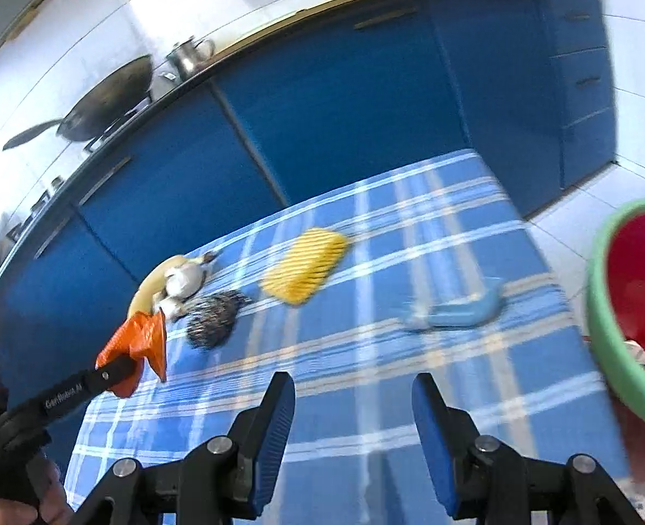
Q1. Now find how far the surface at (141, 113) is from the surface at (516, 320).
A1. 26.1 inches

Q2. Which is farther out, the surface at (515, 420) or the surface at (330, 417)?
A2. the surface at (330, 417)

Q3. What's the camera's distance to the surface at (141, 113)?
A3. 20.6 inches

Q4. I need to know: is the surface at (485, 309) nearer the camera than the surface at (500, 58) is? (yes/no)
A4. yes

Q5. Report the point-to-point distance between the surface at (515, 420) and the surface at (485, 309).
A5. 2.9 inches

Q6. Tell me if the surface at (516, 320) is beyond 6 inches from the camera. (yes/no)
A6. yes

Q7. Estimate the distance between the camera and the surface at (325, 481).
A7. 6.6 inches

